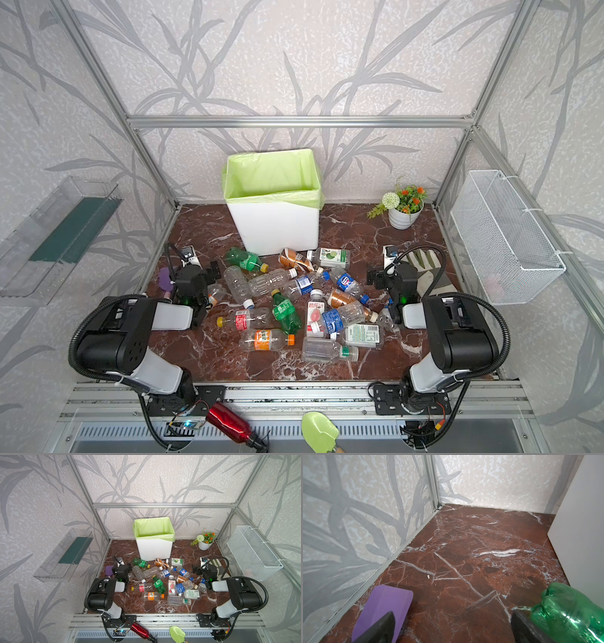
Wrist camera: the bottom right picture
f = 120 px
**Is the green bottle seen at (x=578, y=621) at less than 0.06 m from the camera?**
no

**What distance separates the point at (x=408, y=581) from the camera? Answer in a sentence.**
The depth of the point at (x=408, y=581) is 0.225 m.

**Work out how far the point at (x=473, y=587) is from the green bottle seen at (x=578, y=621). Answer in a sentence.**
The distance separating the point at (x=473, y=587) and the green bottle seen at (x=578, y=621) is roughly 0.124 m.

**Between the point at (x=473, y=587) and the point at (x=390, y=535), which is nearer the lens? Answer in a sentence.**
Between the point at (x=390, y=535) and the point at (x=473, y=587), the one that comes first in depth is the point at (x=473, y=587).

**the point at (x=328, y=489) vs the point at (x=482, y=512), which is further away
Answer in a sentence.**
Of the point at (x=328, y=489) and the point at (x=482, y=512), the camera is farther from the point at (x=482, y=512).

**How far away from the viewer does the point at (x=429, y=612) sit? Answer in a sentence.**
The point at (x=429, y=612) has a depth from the camera of 0.182 m.

